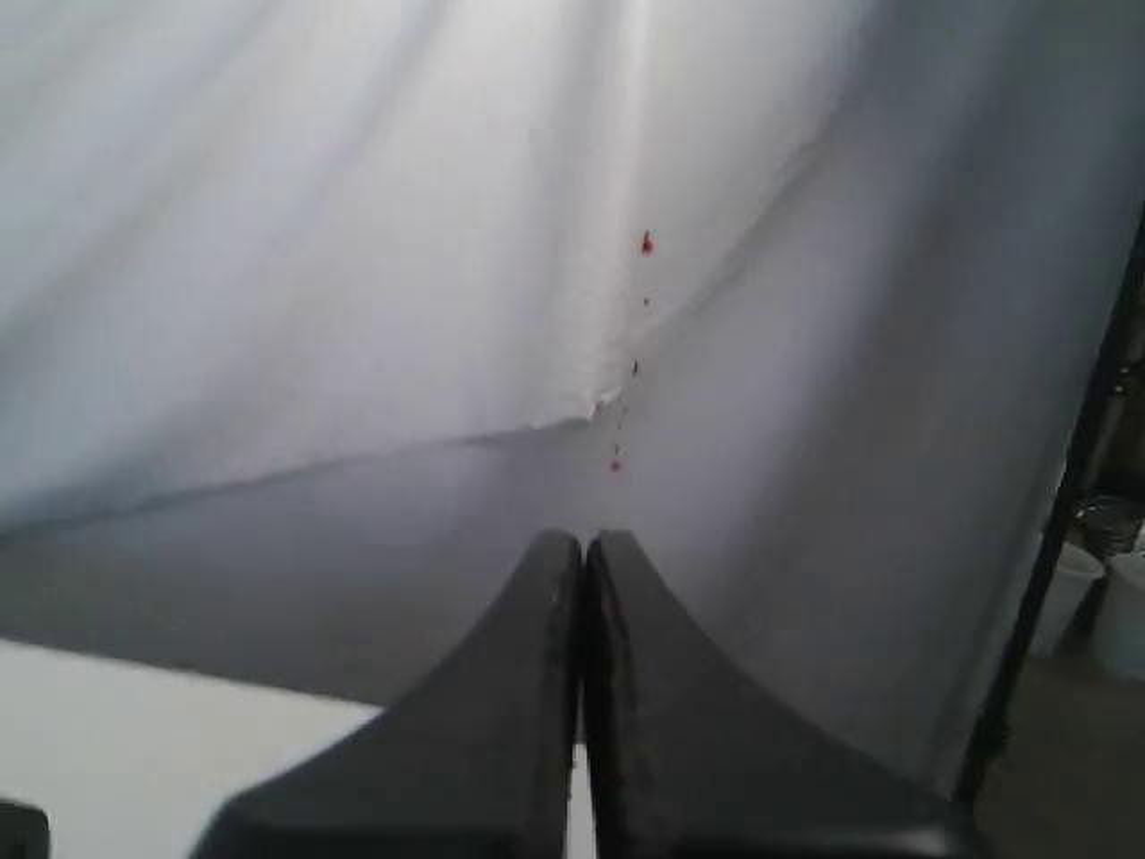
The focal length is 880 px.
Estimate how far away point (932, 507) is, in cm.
97.3
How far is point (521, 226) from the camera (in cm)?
89.3
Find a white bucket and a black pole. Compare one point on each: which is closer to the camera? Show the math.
White bucket: pixel (1079, 568), depth ≈ 275.2 cm
Black pole: pixel (992, 729), depth ≈ 97.2 cm
Compare the depths: 97.2 < 275.2
Answer: black pole
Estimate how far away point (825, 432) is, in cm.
95.9
